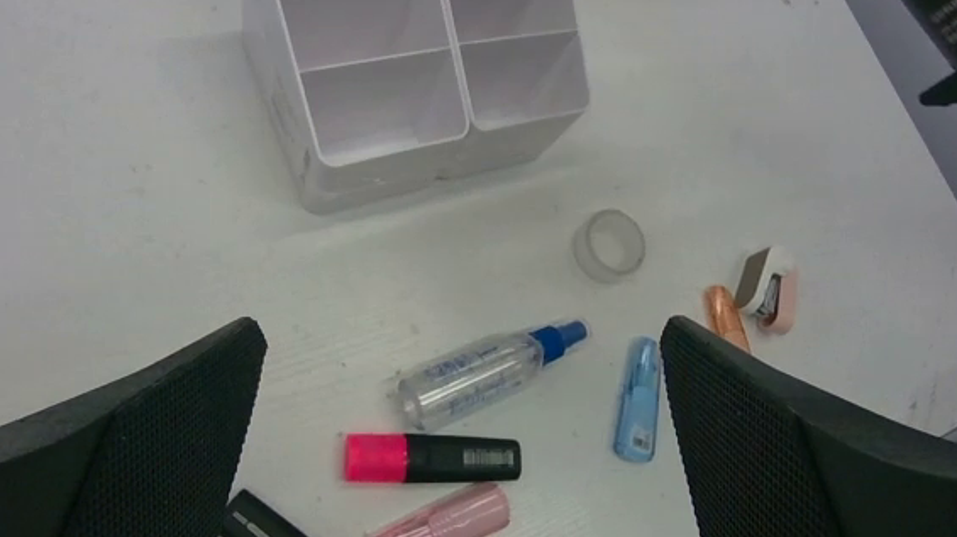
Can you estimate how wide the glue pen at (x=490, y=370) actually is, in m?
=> About 0.038m, judging by the image.
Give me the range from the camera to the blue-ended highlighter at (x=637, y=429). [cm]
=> That's 43.2cm.
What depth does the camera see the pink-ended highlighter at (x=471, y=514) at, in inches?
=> It's about 14.7in away.
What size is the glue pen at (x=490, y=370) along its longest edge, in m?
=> It measures roughly 0.131m.
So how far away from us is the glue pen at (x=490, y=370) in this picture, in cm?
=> Roughly 39.5cm.
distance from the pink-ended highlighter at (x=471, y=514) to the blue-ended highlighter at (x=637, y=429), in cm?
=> The distance is about 12.6cm.
